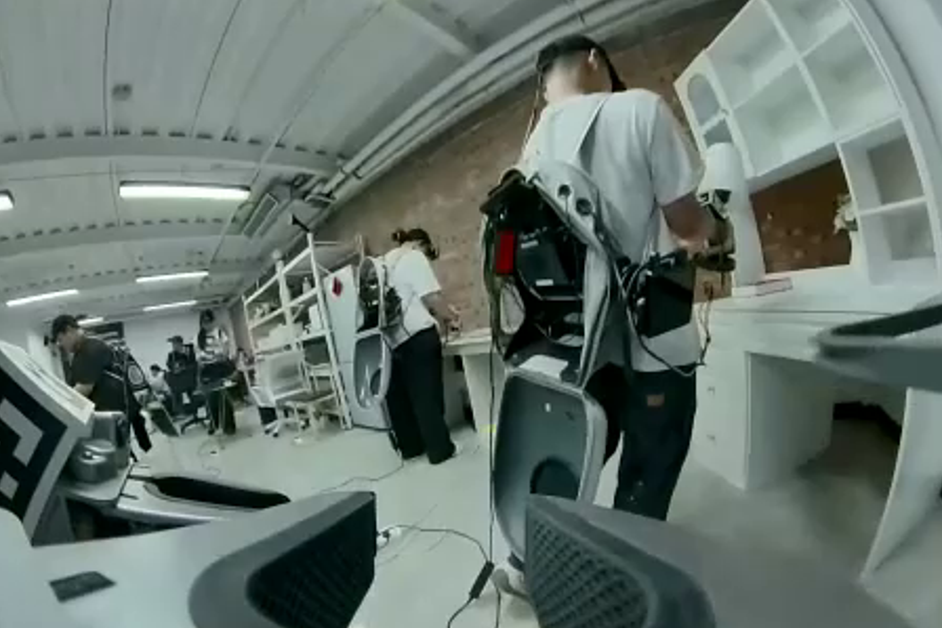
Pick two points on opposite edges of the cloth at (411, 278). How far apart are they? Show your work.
Real size ≈ 52.5 cm
Edges: (411, 246), (413, 334)
Apparent size = √((413 − 411)² + (334 − 246)²) = 88 px
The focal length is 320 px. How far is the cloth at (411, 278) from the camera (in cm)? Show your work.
Depth = focal length × real size ÷ apparent size = 320 × 52.5 ÷ 88 = 190.9 cm
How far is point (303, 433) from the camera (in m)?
3.23
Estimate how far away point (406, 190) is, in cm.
290.1
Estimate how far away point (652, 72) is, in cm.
142.1
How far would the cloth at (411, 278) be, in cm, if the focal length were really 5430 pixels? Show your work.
Depth = focal length × real size ÷ apparent size = 5430 × 52.5 ÷ 88 = 3239.5 cm
